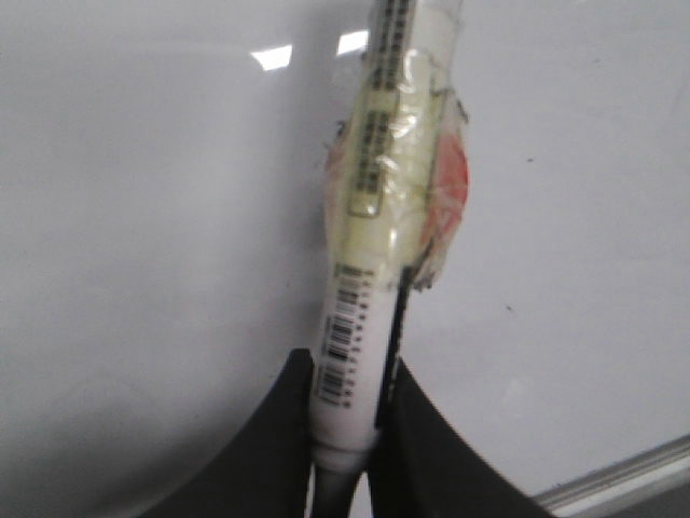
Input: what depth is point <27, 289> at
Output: The picture puts point <27, 289> at a depth of 5.0 inches.
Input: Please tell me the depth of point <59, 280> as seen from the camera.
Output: The estimated depth of point <59, 280> from the camera is 5.0 inches.
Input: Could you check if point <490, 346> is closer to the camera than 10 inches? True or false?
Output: true
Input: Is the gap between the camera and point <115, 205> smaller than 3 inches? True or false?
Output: false
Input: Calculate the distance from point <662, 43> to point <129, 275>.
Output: Point <129, 275> lies at a distance from point <662, 43> of about 6.2 inches.
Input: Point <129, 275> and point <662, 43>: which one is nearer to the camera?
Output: When point <129, 275> and point <662, 43> are compared by distance to the camera, the closer is point <129, 275>.
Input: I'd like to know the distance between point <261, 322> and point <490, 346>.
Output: The Euclidean distance from point <261, 322> to point <490, 346> measures 2.9 inches.
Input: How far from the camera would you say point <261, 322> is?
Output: The distance from the camera to point <261, 322> is 5.7 inches.
